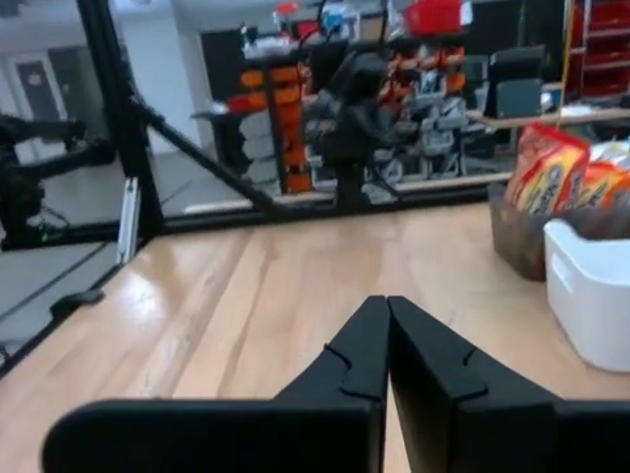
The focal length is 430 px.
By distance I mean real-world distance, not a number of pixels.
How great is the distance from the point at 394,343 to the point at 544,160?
43.4cm

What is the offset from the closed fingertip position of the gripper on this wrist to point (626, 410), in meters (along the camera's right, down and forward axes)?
(0.007, -0.005, -0.076)

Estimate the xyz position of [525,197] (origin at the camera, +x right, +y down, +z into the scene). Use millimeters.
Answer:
(226, -41, 438)

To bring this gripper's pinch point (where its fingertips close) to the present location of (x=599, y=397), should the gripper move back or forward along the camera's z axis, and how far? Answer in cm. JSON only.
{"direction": "forward", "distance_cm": 16.6}

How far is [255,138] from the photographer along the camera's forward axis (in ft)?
9.128

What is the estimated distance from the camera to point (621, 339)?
0.956 ft

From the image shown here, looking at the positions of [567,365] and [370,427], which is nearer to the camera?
[370,427]

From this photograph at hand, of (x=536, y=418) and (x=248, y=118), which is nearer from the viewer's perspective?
(x=536, y=418)

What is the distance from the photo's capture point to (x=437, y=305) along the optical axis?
1.270 ft

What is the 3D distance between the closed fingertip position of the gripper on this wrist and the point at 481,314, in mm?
293

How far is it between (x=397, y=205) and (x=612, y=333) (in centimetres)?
40.2

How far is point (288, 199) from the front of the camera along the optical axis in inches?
27.81

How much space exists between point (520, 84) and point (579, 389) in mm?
2200

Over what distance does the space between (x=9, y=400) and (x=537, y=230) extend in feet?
1.621

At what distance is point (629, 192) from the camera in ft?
1.372

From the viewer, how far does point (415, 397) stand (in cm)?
7.5

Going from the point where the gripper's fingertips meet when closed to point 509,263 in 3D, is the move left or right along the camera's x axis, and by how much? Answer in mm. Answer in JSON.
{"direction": "right", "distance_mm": 196}

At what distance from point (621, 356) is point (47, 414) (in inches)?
16.67

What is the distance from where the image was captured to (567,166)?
41.4 centimetres

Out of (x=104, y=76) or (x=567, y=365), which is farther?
(x=104, y=76)

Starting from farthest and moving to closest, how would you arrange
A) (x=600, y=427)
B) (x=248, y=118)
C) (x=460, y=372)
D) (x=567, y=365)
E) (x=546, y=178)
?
(x=248, y=118), (x=546, y=178), (x=567, y=365), (x=460, y=372), (x=600, y=427)

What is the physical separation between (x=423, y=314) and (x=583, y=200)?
0.422 m

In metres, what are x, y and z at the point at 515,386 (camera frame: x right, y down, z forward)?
(0.029, 0.021, 0.058)

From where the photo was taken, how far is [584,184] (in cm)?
42.0

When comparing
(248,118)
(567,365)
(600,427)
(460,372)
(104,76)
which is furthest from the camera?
(248,118)

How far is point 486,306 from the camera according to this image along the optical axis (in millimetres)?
378

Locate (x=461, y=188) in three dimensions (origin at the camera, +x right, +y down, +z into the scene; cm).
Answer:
(23.2, -7.6, 65.7)
